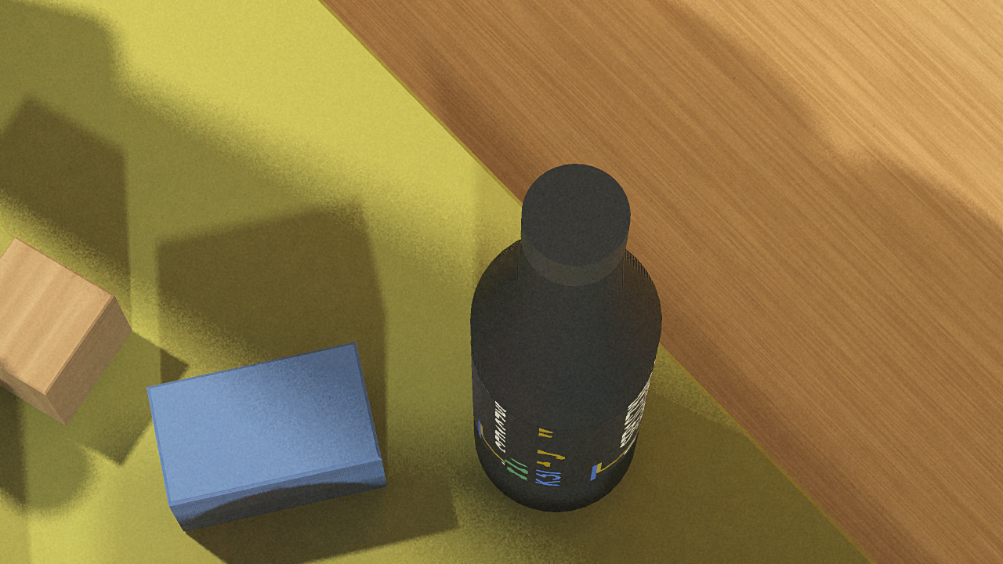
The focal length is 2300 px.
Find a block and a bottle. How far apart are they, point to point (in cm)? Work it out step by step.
Block: pixel (54, 331), depth ≈ 81.7 cm
Bottle: pixel (563, 345), depth ≈ 68.4 cm
Difference in the image plane ≈ 17.7 cm
Depth difference = 81.7 - 68.4 = 13.3 cm
Straight-line distance = √(difference in the image plane² + depth difference²) = √(17.7² + 13.3²) = 22.1 cm
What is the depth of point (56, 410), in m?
0.830
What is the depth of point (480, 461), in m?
0.843
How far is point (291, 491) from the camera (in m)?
0.818
